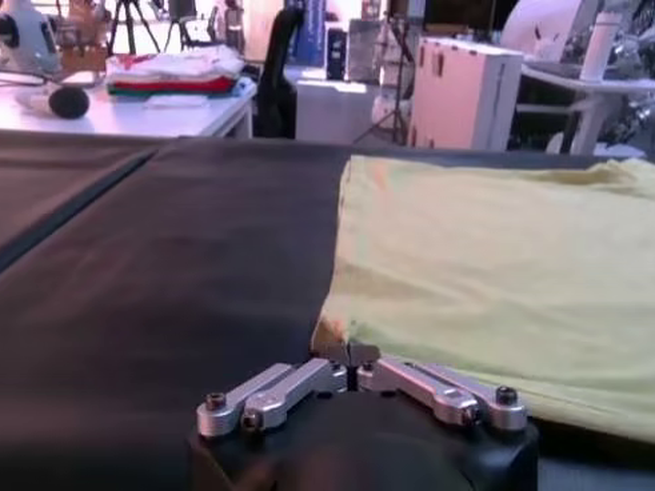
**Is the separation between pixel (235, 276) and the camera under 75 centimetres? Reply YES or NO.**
YES

